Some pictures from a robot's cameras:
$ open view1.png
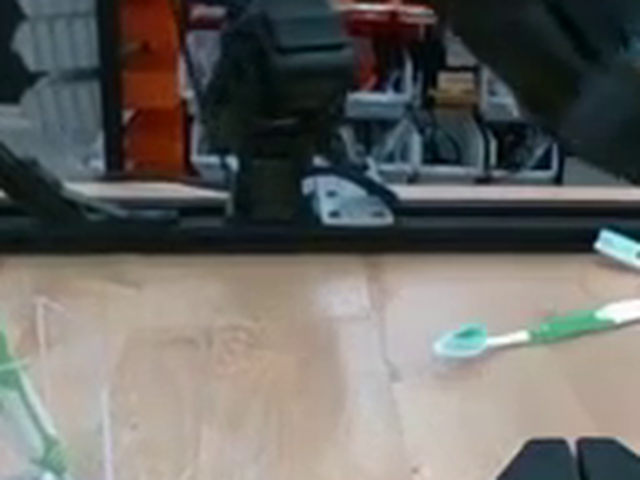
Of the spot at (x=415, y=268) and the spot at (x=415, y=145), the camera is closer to the spot at (x=415, y=268).
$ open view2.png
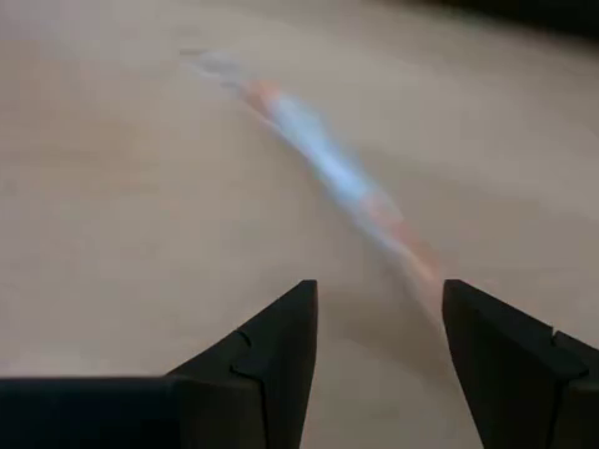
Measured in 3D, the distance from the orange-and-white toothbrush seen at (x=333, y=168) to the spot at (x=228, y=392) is 0.3 feet.
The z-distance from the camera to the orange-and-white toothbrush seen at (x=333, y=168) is 0.4 feet.
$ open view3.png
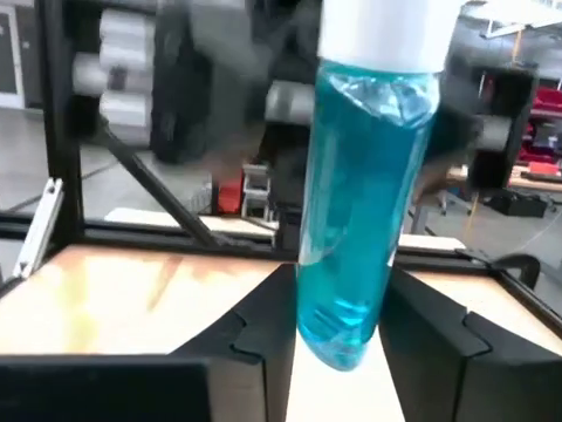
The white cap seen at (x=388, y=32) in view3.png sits 0.2 feet from the camera.
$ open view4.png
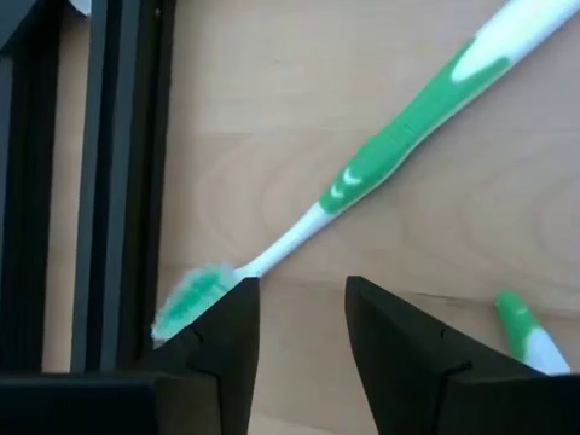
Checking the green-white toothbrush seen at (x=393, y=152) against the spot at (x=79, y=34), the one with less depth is the green-white toothbrush seen at (x=393, y=152).
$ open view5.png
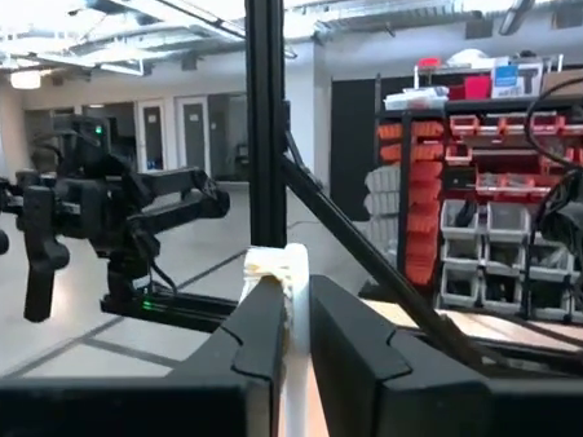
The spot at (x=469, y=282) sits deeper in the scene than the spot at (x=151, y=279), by 4.7 feet.
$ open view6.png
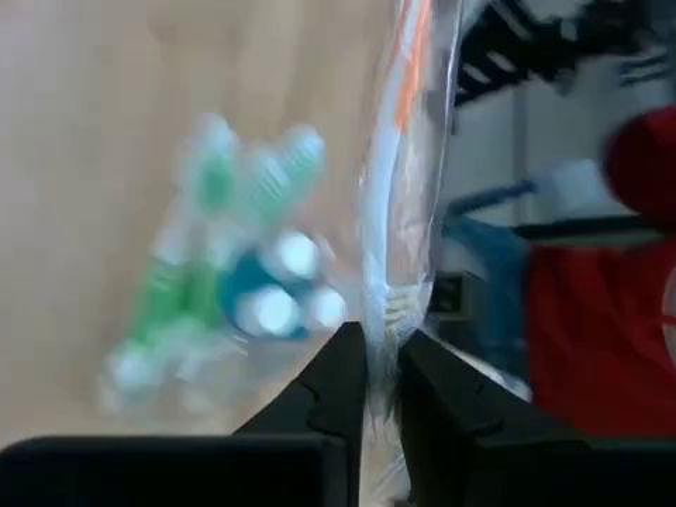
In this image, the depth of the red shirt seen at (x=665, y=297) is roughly 2.2 feet.
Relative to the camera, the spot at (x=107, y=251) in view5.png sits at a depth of 1.9 feet.
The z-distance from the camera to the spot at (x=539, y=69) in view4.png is 0.4 feet.
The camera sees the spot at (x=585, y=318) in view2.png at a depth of 0.3 feet.
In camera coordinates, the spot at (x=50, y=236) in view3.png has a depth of 1.9 feet.
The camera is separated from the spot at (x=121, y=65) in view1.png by 9.5 feet.
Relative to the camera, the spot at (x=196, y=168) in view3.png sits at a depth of 0.4 feet.
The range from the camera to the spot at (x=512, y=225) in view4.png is 0.4 feet.
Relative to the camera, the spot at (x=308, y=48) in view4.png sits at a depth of 0.4 feet.
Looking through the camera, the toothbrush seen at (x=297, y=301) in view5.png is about 0.3 feet away.
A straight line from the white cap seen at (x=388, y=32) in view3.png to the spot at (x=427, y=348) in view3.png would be 0.2 feet long.
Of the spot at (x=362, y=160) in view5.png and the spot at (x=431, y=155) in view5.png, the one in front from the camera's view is the spot at (x=431, y=155) in view5.png.
